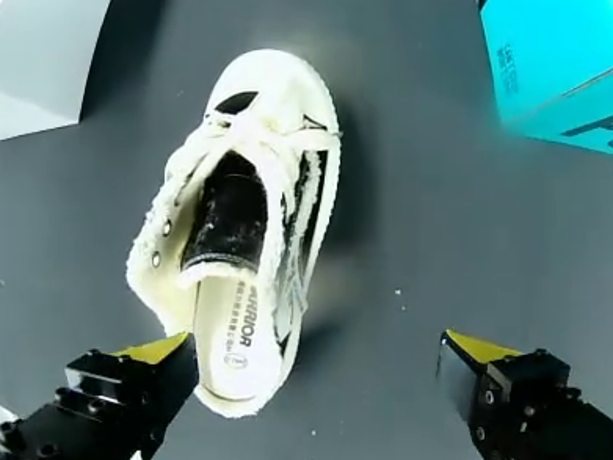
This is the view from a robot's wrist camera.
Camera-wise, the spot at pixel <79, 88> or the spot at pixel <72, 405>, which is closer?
The spot at pixel <72, 405>
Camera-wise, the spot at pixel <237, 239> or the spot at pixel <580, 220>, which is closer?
The spot at pixel <237, 239>
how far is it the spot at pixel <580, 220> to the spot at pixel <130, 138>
42.3 centimetres
